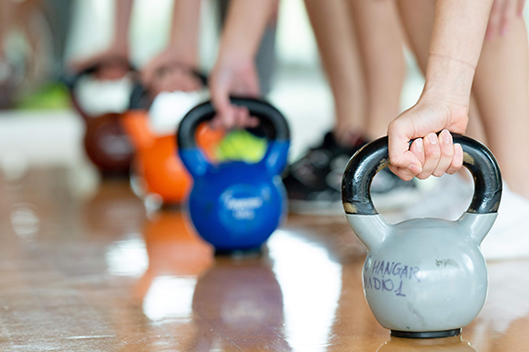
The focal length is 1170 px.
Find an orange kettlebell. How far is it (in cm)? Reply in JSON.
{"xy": [161, 153], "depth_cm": 225.4}
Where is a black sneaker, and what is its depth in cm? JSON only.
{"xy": [327, 182], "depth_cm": 218.0}
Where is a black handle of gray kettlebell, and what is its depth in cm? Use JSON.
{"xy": [380, 160], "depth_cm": 135.5}
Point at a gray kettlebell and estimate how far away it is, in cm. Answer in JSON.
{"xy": [423, 249], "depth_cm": 135.7}
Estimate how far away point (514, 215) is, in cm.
170.0
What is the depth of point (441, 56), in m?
1.388
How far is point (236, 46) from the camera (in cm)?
188.7
